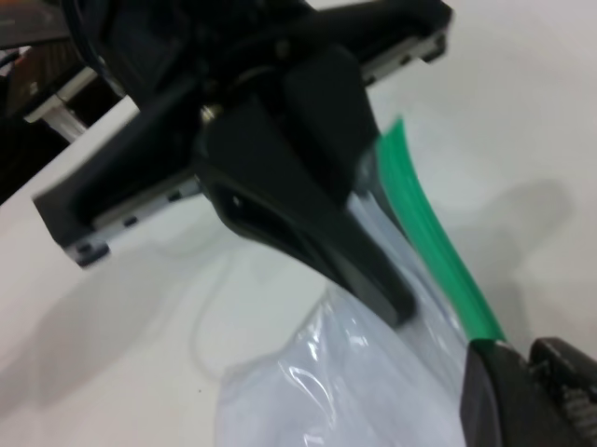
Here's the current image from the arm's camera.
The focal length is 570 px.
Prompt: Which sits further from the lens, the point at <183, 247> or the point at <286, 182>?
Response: point at <183, 247>

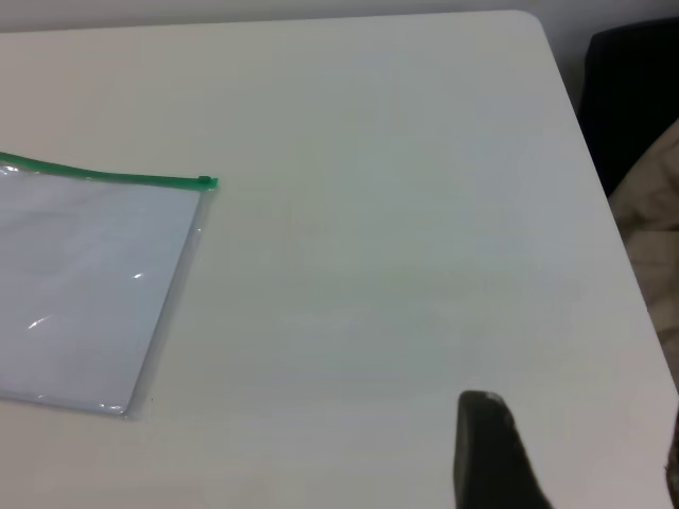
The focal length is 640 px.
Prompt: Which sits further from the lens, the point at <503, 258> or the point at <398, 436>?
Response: point at <503, 258>

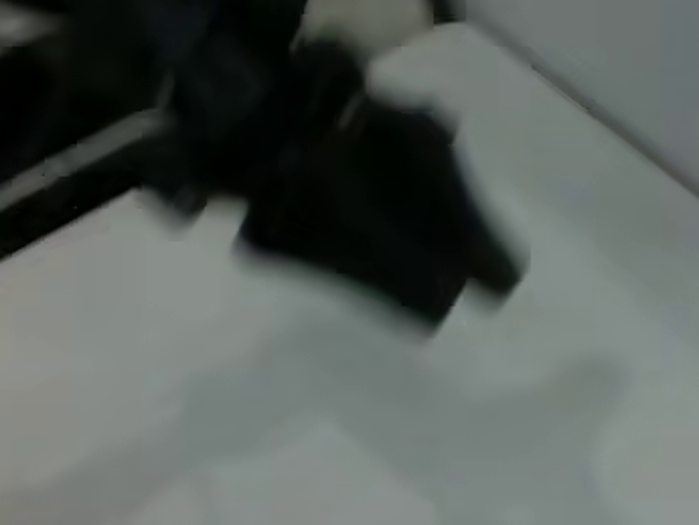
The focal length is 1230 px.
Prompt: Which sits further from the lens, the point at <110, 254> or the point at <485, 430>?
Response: point at <110, 254>

